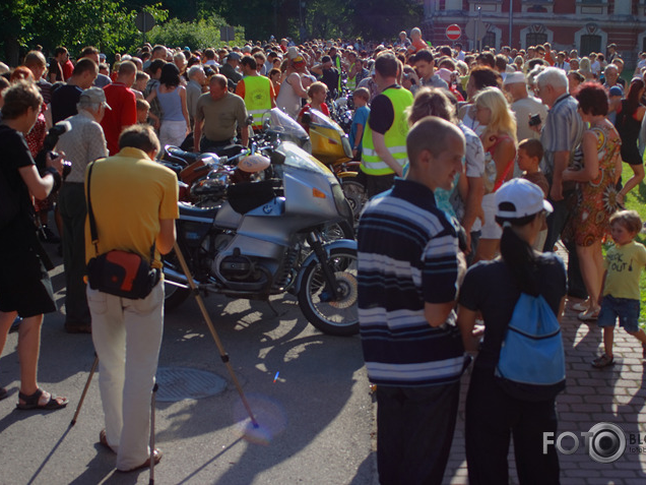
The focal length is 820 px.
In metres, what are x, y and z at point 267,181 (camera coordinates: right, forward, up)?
(-0.45, 6.75, 0.50)

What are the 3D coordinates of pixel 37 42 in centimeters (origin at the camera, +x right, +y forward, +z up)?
(-789, 2276, 552)

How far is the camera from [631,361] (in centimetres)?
617

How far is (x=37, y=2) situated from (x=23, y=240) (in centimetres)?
1868

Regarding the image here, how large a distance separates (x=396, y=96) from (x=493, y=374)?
4.07 m

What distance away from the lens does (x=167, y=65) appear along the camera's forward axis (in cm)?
1104

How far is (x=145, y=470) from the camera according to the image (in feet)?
15.0

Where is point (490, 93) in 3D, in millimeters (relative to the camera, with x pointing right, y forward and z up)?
(1199, 5906, 1071)

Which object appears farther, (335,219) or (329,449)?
(335,219)

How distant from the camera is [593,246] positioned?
6.90m

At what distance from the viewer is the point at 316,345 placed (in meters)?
6.59

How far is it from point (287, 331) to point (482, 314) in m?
3.60

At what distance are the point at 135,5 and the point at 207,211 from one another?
4191 cm

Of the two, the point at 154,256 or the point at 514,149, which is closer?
the point at 154,256

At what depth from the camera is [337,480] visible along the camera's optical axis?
4.49m

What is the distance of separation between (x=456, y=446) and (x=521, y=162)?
258 centimetres

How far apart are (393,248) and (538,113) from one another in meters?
5.11

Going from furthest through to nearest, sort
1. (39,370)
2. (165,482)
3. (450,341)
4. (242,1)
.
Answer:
(242,1) > (39,370) > (165,482) > (450,341)

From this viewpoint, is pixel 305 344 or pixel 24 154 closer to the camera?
pixel 24 154

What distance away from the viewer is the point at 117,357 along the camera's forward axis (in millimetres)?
4609

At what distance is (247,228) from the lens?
671 centimetres

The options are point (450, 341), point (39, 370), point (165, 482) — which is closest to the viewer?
point (450, 341)

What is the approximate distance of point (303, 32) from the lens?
6369 cm
